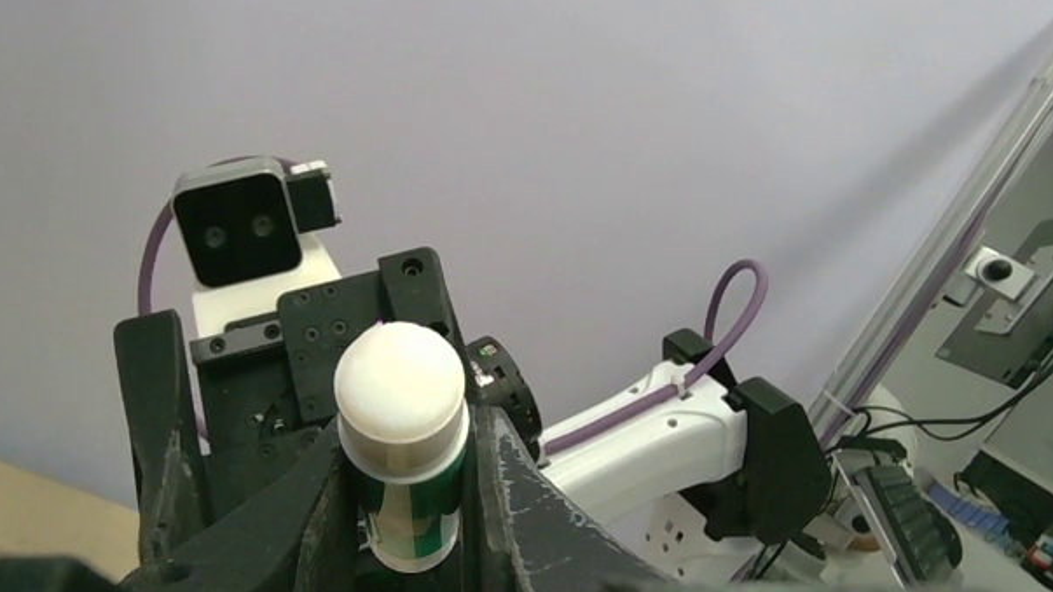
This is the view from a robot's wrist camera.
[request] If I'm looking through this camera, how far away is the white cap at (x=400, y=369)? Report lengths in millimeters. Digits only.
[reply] 102
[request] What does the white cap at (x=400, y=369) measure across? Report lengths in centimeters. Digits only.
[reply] 1.7
